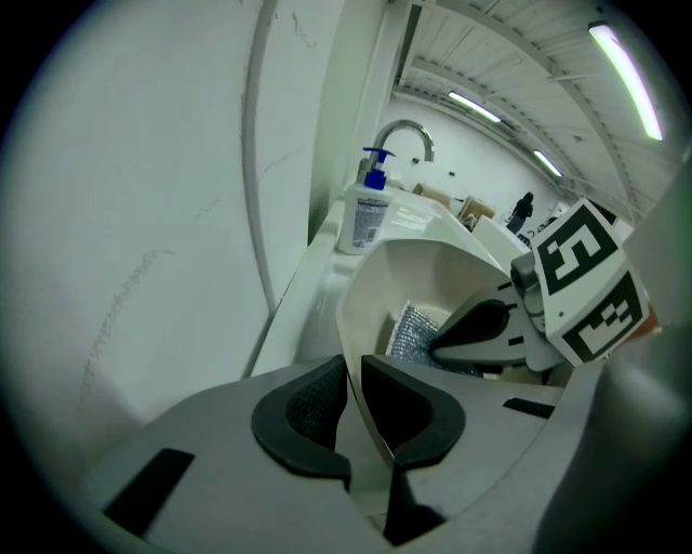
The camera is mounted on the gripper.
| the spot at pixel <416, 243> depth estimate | 21.3 centimeters |
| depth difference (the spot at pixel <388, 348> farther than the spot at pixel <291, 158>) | 7.0 centimeters |
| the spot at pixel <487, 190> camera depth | 346.9 centimeters |
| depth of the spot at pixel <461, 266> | 22.4 centimeters |
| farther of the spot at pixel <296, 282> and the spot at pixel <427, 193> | The spot at pixel <427, 193> |
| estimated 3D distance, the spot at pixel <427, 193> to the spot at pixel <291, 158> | 276.0 centimeters |
